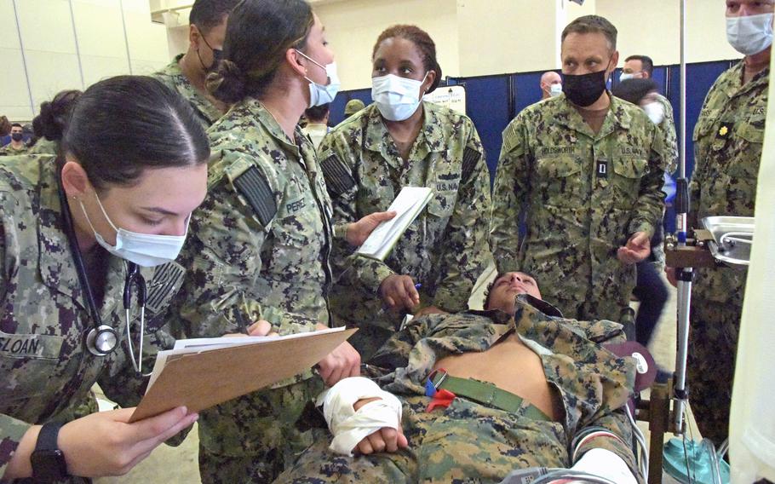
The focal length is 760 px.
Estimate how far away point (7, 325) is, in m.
0.97
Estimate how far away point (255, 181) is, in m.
1.14
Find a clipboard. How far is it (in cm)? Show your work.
Pixel: (233, 371)
Edges: (129, 418), (356, 330)
Size in the image = √((356 - 129)² + (418 - 330)²) = 243 px
Real size ≈ 29.9 cm
Depth = focal length × real size / size in the image = 760 × 29.9 / 243 = 93.5 cm
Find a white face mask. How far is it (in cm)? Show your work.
Pixel: (140, 243)
Edges: (86, 221), (179, 253)
Size in the image = √((179 - 86)² + (253 - 221)²) = 98 px
Real size ≈ 13.4 cm
Depth = focal length × real size / size in the image = 760 × 13.4 / 98 = 103.9 cm
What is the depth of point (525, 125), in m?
1.80
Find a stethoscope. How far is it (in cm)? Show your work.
Pixel: (104, 331)
Edges: (56, 161), (138, 372)
Size in the image = √((138 - 56)² + (372 - 161)²) = 226 px
Real size ≈ 31.6 cm
Depth = focal length × real size / size in the image = 760 × 31.6 / 226 = 106.3 cm
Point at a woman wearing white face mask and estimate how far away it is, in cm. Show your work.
Pixel: (395, 166)
Edges: (377, 348), (408, 25)
Size in the image = √((408 - 377)² + (348 - 25)²) = 324 px
Real size ≈ 71.3 cm
Depth = focal length × real size / size in the image = 760 × 71.3 / 324 = 167.2 cm
